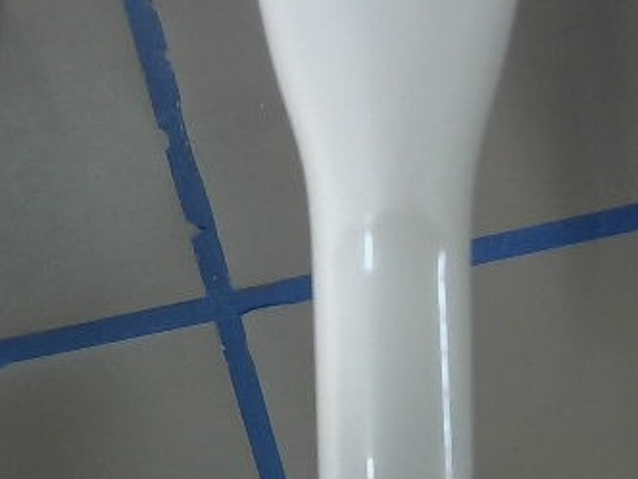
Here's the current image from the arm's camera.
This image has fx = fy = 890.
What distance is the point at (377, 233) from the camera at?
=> Depth: 129 mm.
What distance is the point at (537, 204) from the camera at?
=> Depth: 308 mm.
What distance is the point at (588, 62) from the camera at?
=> Depth: 293 mm.
